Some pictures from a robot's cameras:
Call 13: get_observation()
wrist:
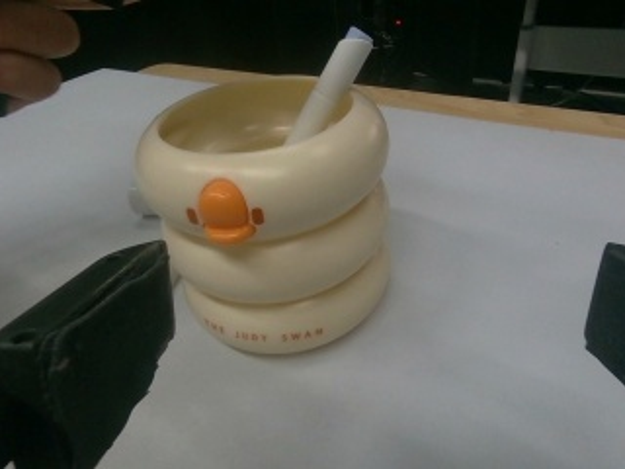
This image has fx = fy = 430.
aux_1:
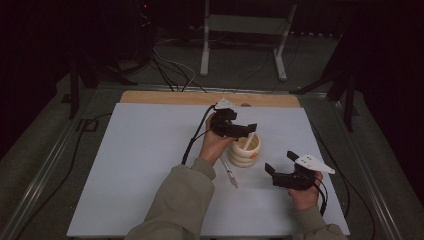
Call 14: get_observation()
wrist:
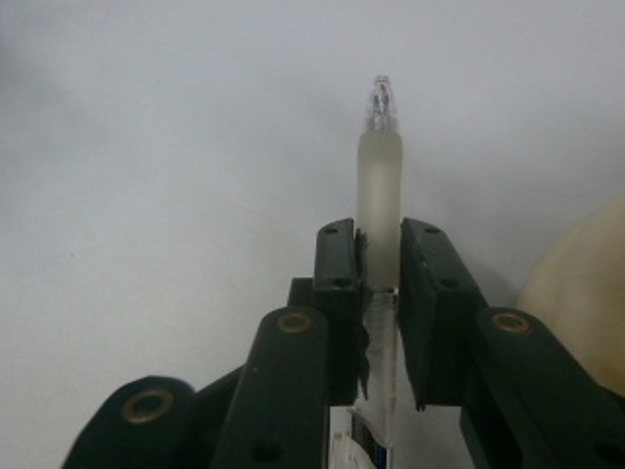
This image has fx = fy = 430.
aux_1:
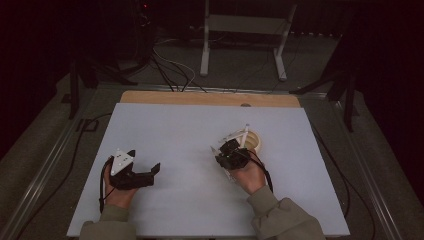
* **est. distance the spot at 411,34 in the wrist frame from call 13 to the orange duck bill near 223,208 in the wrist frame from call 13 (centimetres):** 195.7
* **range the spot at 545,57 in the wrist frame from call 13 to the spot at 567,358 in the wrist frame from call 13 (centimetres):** 161.9
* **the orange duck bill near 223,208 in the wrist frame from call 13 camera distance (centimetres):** 13.6
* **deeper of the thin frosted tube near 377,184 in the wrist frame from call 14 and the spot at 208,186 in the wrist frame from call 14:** spot at 208,186 in the wrist frame from call 14
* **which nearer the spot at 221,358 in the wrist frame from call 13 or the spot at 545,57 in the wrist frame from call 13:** spot at 221,358 in the wrist frame from call 13
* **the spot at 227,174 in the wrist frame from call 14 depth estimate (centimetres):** 18.2
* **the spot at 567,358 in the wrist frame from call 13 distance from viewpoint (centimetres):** 17.6
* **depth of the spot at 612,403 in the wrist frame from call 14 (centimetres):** 5.1
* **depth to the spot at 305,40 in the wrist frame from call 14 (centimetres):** 20.2
